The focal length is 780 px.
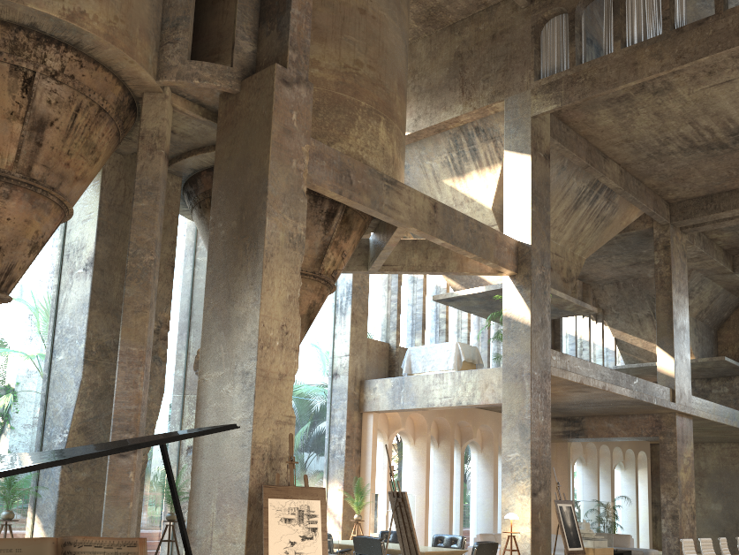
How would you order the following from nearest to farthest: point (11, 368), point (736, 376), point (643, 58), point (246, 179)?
point (246, 179), point (643, 58), point (736, 376), point (11, 368)

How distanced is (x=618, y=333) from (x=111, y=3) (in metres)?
22.0

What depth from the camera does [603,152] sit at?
59.3ft

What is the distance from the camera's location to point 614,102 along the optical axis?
15957mm

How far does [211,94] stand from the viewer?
10.2 m

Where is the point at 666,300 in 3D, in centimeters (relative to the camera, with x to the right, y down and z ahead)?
(767, 62, 2021)

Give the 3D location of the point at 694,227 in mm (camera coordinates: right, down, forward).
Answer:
(8603, -1293, 20919)

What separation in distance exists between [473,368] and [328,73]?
761 centimetres

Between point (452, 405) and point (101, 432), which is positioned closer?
point (101, 432)

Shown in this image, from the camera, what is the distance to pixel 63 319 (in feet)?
37.4

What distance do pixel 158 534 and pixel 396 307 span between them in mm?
27315

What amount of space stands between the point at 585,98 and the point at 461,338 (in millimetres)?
7855

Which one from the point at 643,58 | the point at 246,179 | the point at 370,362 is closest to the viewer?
the point at 246,179

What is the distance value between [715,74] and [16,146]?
39.8ft

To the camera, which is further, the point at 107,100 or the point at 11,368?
the point at 11,368

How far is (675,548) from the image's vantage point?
18430 millimetres

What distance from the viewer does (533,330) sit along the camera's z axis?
46.9 ft

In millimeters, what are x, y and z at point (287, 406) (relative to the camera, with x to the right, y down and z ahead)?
(-937, 1463, 8735)

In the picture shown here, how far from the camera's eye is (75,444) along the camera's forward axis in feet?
35.0

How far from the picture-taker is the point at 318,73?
11895 mm

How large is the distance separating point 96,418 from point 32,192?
3.43 metres

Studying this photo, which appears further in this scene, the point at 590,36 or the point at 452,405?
the point at 590,36

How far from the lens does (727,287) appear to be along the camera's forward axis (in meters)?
26.2
